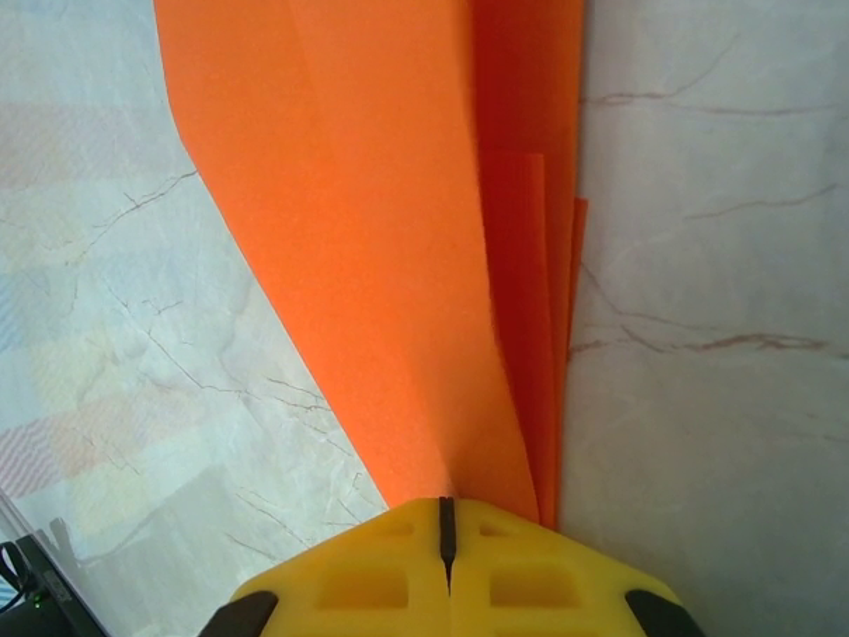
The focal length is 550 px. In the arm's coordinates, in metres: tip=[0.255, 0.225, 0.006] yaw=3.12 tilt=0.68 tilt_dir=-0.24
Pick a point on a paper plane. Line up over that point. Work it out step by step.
Paper plane: at (380, 237)
Where the gripper would land: (459, 524)
Offset right in the image ≈ -0.010 m
Offset up in the image ≈ 0.049 m
Image right, in the arm's axes = (cos(yaw), sin(yaw)) = (cos(3.12), sin(3.12)) = (-1.000, 0.022)
Image up, in the arm's axes = (-sin(yaw), cos(yaw)) = (-0.022, -1.000)
Move = offset right × image right + offset up × image up = -0.010 × (-1.000, 0.022) + 0.049 × (-0.022, -1.000) = (0.009, -0.049) m
Goal = tip + move = (0.255, 0.225) + (0.009, -0.049) = (0.264, 0.176) m
Distance to move = √(0.009² + (-0.049)²) = 0.050 m
Already lined up (within 0.02 m)? 0.050 ≥ 0.02, so no
